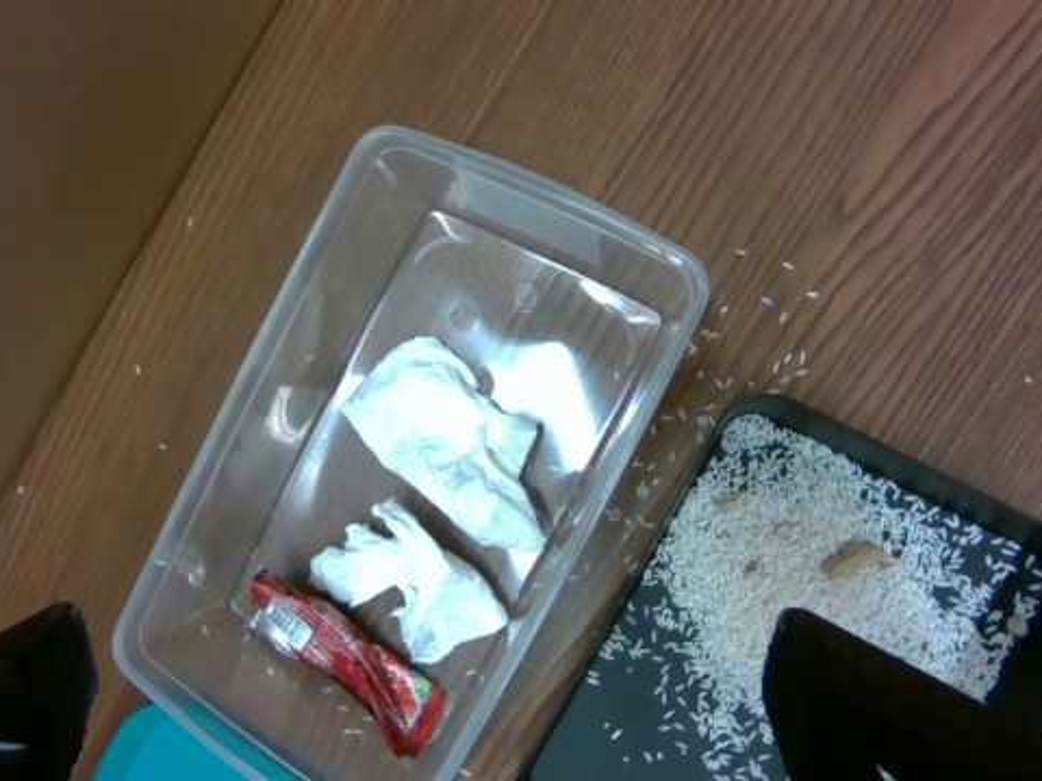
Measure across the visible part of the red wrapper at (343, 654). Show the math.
True span ≈ 13.7 cm
Edge pixels: (255, 577), (431, 732)
Span in pixels = √((431 − 255)² + (732 − 577)²) = 235 px
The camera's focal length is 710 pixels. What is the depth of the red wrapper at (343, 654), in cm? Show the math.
Distance = focal length × true span ÷ span in pixels = 710 × 13.7 ÷ 235 = 41.4 cm
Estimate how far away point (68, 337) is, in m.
0.49
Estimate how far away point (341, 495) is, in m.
0.44
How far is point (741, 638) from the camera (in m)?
0.38
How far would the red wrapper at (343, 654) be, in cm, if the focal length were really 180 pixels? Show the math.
Distance = focal length × true span ÷ span in pixels = 180 × 13.7 ÷ 235 = 10.5 cm
